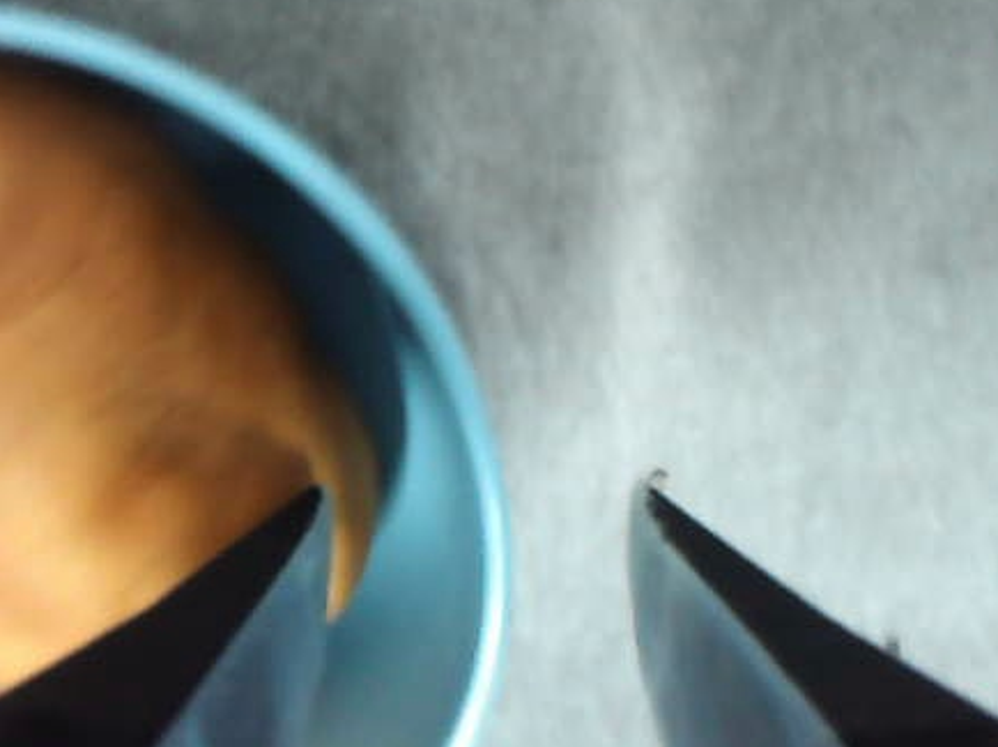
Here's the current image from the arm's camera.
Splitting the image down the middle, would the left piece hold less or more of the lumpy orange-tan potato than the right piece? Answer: more
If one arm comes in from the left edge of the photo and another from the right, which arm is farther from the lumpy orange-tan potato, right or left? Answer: right
